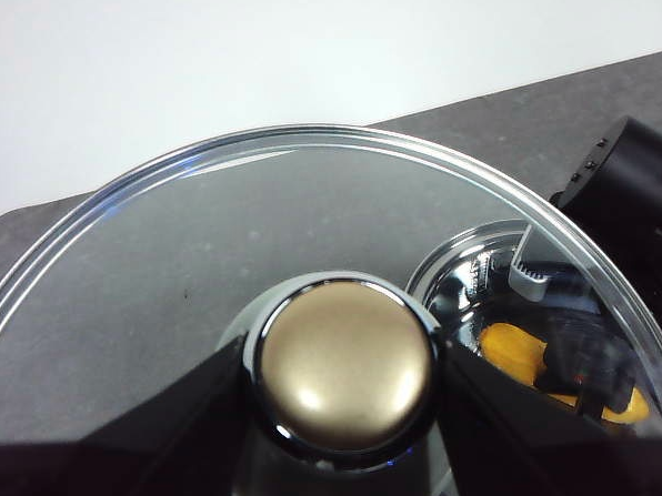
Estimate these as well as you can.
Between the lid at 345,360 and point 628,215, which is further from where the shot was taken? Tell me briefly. I'd go with point 628,215.
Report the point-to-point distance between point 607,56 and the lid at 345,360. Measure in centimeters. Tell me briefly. The distance is about 96.1 cm.
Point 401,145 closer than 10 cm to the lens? No.
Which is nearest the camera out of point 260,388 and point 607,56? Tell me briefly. Point 260,388, it seems.
